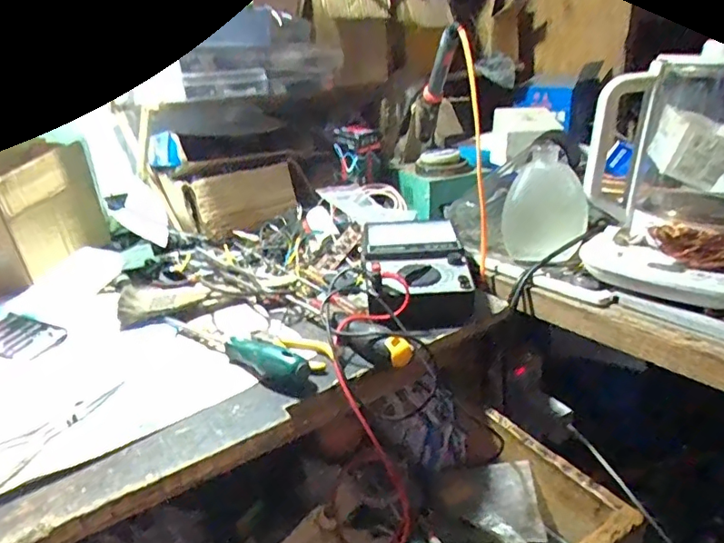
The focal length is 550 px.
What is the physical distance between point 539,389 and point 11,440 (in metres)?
0.529

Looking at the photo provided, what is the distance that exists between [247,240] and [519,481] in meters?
0.419

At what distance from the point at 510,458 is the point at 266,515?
237 mm

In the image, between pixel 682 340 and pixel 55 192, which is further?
pixel 55 192

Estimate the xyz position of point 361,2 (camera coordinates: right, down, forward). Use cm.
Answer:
(-0.1, -39.2, 79.7)

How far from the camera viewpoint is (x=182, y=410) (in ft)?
1.469

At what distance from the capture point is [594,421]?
70.6 cm

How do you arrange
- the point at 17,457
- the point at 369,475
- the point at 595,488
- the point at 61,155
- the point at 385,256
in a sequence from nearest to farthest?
the point at 17,457 < the point at 595,488 < the point at 369,475 < the point at 385,256 < the point at 61,155

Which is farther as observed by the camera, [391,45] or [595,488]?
[391,45]

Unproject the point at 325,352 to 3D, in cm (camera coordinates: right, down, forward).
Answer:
(-3.4, 7.6, 50.8)

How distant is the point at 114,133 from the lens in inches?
34.91

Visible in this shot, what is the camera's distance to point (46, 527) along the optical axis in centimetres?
35.4

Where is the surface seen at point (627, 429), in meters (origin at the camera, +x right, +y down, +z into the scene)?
(0.329, 0.195, 0.678)

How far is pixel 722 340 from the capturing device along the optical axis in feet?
1.527

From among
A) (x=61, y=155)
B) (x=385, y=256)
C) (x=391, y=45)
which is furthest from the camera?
(x=391, y=45)

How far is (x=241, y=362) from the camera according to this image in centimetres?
49.8

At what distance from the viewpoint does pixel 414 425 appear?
605 millimetres

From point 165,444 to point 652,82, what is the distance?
0.557 m

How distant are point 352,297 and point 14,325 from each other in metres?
0.360

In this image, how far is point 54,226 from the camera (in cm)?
66.4

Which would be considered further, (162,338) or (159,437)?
(162,338)

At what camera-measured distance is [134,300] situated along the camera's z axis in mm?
583

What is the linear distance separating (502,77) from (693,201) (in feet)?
1.596
